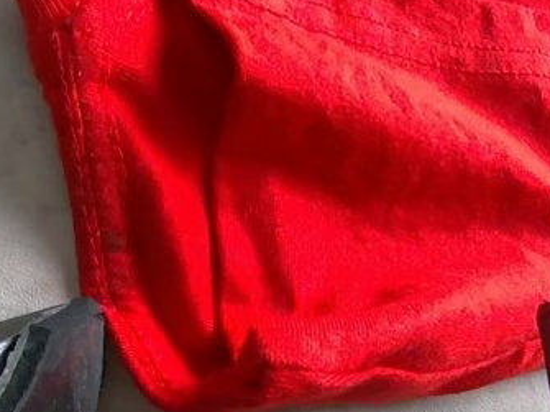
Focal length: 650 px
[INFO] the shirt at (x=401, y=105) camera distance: 4.9 in.
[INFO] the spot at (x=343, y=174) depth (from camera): 4.8 in.
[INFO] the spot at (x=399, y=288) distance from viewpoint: 4.7 in.
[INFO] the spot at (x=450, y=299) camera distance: 4.7 in.
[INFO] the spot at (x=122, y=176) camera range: 4.2 in.
